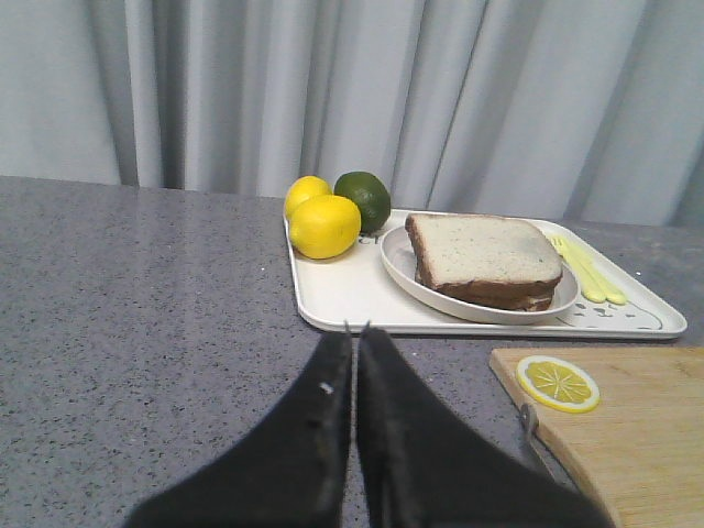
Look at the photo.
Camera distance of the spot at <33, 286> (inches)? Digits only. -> 17.6
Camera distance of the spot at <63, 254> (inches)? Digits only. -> 19.8
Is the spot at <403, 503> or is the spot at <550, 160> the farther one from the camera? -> spot at <550, 160>
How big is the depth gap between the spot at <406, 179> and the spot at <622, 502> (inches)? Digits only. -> 17.4
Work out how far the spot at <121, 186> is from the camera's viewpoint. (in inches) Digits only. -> 26.5
